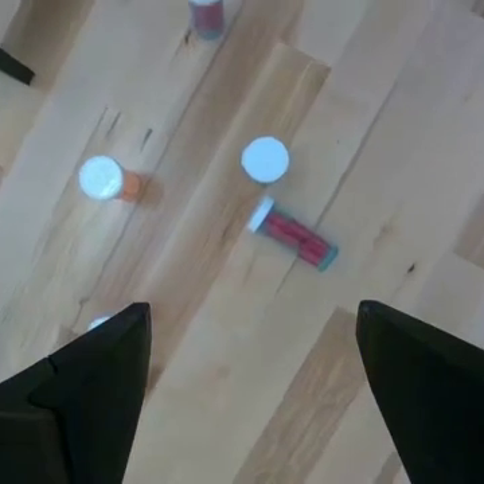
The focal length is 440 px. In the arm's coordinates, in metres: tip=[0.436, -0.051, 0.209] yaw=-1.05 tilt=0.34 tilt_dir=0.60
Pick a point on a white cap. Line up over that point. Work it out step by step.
White cap: pixel (265, 153)
Spot straight below the gripper: (237, 268)
Offset right in the image ≈ 0.015 m
Offset up in the image ≈ 0.071 m
Image right, in the arm's axes = (cos(yaw), sin(yaw)) = (cos(-1.05), sin(-1.05)) = (0.498, -0.867)
Image up, in the arm's axes = (-sin(yaw), cos(yaw)) = (0.867, 0.498)
Move = offset right * image right + offset up * image up = 0.015 * (0.498, -0.867) + 0.071 * (0.867, 0.498) = (0.069, 0.022) m
Target = tip + move = (0.436, -0.051) + (0.069, 0.022) = (0.505, -0.029) m
Distance to move = sqrt(0.069^2 + 0.022^2) = 0.072 m
Lined up to begin with (within 0.02 m)? 0.072 >= 0.02, so no
